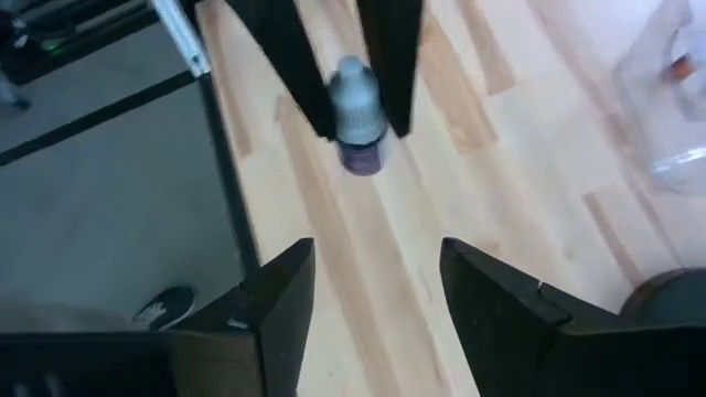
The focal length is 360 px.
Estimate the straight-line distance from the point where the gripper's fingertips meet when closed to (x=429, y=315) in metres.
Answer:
0.253

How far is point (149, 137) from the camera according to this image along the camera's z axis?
4.856 feet

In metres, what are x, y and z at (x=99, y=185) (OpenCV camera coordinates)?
(-1.040, -0.038, 1.473)

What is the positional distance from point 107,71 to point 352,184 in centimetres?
174.4

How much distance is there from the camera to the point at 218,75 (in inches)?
17.49

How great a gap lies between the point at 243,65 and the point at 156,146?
122.1 centimetres

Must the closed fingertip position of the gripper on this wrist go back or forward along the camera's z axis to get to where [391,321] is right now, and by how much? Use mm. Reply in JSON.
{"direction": "forward", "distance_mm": 231}

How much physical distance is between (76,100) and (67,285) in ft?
2.679

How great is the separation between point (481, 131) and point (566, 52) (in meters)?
0.123

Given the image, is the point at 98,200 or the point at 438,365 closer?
the point at 438,365

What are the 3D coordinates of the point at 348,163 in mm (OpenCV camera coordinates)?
(-1, -10, 118)

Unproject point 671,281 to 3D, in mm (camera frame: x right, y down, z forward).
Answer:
(256, 69, 284)

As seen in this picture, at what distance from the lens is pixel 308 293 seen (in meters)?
0.091

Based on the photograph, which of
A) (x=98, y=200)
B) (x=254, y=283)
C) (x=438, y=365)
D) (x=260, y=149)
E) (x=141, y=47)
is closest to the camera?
(x=254, y=283)

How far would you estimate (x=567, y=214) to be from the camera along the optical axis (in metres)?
0.334

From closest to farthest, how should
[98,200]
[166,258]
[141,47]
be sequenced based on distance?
[166,258]
[98,200]
[141,47]

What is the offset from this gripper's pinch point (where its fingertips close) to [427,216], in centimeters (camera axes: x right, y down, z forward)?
(6.5, 0.3, 24.8)

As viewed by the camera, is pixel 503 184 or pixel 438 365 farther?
pixel 503 184

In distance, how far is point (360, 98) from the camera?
0.093m

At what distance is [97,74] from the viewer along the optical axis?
161.7 centimetres

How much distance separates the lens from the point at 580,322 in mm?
62

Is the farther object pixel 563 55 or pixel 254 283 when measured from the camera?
pixel 563 55

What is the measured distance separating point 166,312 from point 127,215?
0.444m

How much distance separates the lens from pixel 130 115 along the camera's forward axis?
1527 mm

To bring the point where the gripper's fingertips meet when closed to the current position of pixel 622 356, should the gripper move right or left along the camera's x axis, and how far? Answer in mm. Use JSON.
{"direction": "right", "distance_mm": 27}

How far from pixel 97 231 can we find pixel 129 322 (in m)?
0.400

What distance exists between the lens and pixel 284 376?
72 mm
